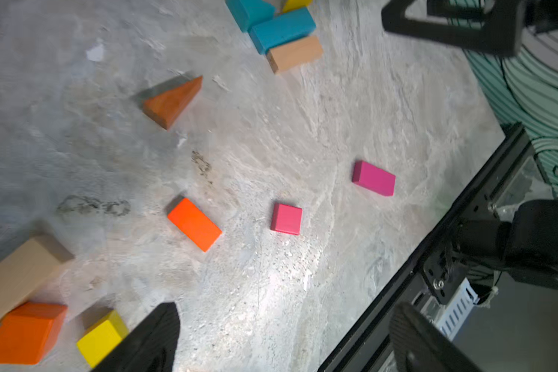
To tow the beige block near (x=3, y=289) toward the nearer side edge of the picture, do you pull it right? No.
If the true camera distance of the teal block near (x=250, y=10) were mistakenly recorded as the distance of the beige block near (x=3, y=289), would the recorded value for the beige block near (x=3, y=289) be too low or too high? Too high.
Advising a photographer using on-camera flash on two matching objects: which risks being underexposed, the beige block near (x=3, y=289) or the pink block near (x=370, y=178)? The pink block.
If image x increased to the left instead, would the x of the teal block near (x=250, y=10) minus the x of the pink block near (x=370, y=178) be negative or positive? Positive.
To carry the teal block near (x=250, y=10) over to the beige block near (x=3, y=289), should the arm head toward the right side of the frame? No.
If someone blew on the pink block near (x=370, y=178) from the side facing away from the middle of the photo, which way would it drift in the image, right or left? Left.
